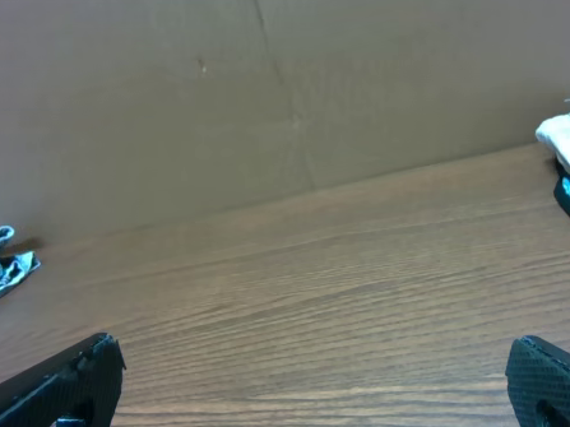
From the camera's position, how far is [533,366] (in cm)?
8.2

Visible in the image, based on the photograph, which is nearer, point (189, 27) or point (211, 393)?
point (211, 393)

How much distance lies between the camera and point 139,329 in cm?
46.8

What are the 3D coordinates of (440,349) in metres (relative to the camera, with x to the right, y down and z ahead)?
(0.120, 0.105, 0.310)

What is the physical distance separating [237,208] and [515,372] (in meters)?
0.609

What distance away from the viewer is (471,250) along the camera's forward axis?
15.68 inches

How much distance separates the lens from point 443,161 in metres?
0.590

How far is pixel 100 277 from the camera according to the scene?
617 millimetres

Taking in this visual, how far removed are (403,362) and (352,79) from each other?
380mm

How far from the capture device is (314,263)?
0.470 m

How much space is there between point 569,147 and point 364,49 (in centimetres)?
27.0

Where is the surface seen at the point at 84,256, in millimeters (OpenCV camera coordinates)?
(-328, 71, 705)

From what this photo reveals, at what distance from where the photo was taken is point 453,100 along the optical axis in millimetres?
544

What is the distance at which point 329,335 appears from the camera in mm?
363

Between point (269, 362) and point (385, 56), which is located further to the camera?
point (385, 56)

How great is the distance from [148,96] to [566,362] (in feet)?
2.053

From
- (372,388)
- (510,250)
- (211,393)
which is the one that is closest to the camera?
(372,388)

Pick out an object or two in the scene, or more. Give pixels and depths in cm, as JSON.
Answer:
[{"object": "brown cardboard wall", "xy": [228, 82], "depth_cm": 58.1}]
